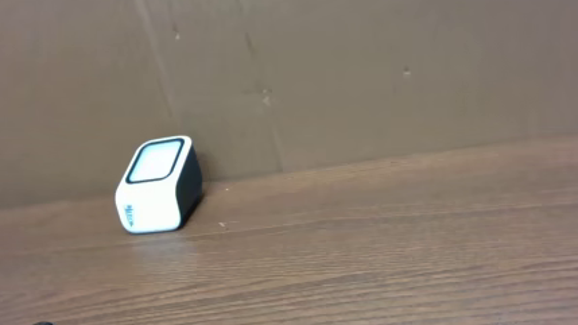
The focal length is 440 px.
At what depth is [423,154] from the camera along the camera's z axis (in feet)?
2.012

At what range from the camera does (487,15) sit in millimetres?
537

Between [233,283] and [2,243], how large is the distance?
0.441m

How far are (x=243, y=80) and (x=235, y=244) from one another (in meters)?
0.246

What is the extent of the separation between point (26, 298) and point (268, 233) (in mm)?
291

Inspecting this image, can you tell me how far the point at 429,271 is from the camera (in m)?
0.383

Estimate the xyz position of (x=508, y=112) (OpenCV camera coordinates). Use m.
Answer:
(0.287, -0.065, 0.580)

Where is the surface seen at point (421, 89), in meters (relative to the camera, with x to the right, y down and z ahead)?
(0.174, -0.096, 0.587)

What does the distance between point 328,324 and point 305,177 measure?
29.9cm

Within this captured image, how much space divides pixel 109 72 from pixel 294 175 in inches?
12.55

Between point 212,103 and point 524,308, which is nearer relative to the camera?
point 524,308

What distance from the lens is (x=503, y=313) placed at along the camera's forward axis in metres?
0.322

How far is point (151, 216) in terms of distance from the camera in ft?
1.834

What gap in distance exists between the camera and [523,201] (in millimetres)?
451

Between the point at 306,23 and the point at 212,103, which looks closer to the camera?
the point at 306,23

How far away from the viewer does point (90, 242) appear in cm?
58.5

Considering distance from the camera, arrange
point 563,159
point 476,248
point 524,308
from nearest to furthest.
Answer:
point 524,308, point 476,248, point 563,159

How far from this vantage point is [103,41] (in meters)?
0.639

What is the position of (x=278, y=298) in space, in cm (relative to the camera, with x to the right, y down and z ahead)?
(-1.0, 12.4, 39.3)

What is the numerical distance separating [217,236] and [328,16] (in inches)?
12.22

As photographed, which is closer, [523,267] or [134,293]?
[523,267]

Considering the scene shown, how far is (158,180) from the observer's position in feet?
1.850

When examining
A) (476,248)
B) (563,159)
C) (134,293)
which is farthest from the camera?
(563,159)
